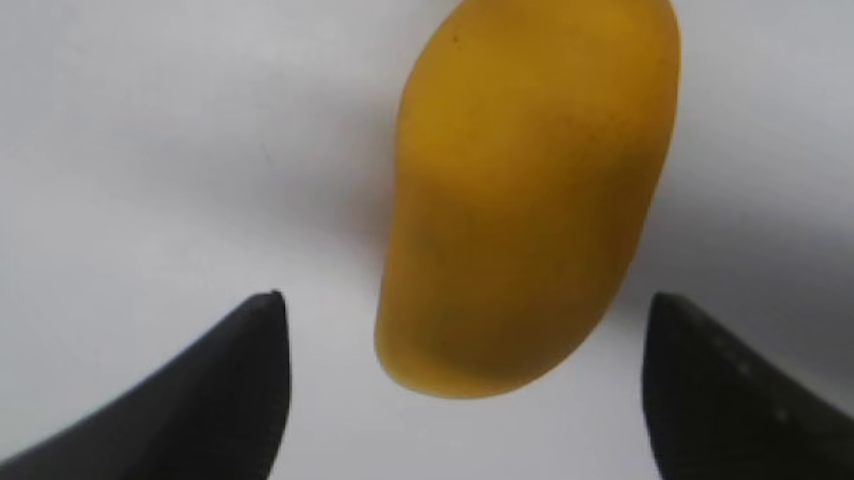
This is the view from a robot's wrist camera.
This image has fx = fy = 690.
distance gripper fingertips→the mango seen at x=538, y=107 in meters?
0.05 meters away.
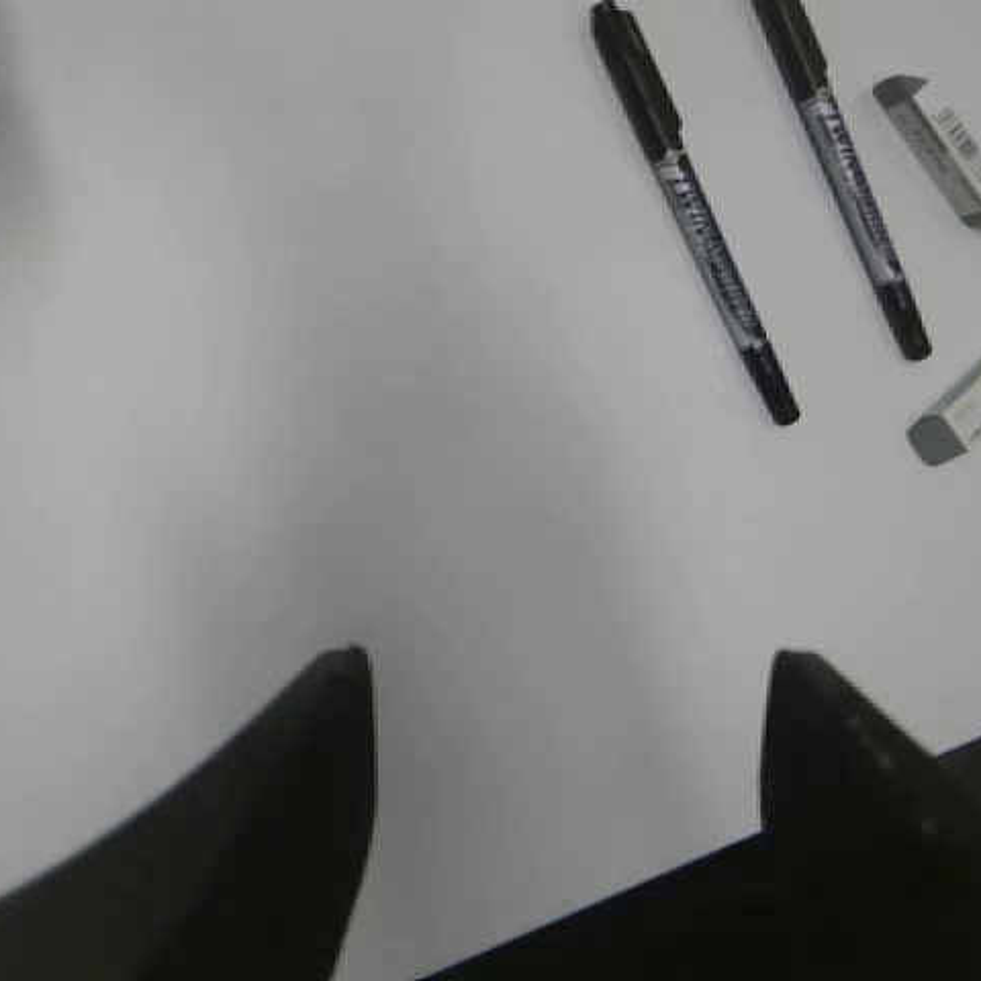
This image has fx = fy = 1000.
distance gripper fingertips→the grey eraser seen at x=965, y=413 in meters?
0.25 meters away.
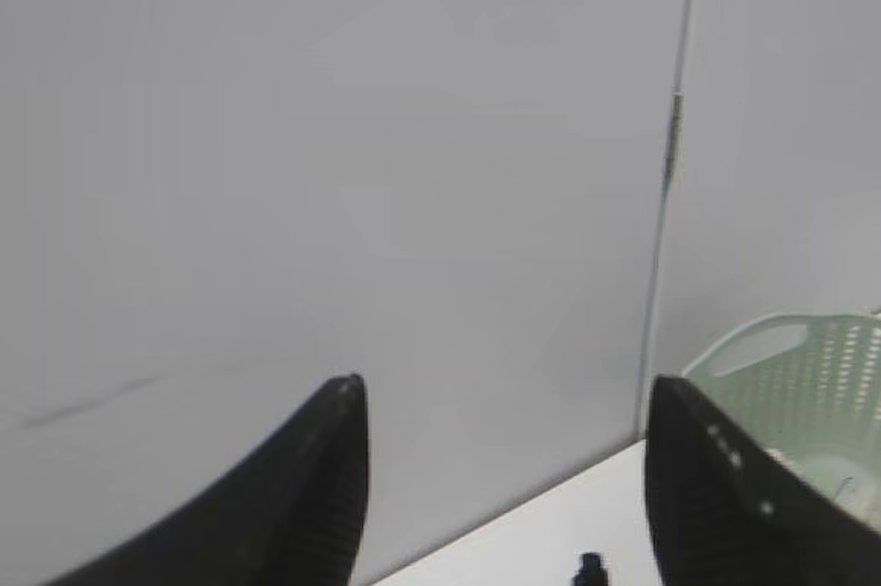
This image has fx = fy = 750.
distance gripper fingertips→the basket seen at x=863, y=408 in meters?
0.37 meters away.
